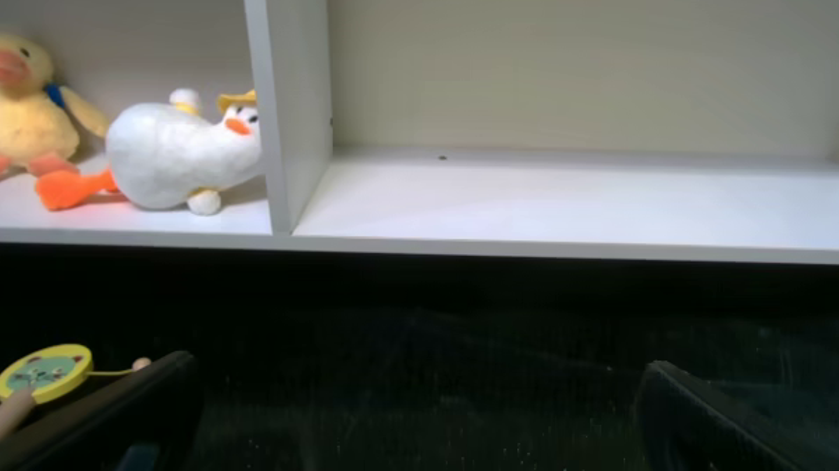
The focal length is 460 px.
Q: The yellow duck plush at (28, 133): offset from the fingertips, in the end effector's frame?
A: Left: 32.4 cm / down: 3.7 cm / forward: 28.1 cm
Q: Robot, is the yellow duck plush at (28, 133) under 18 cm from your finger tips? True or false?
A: False
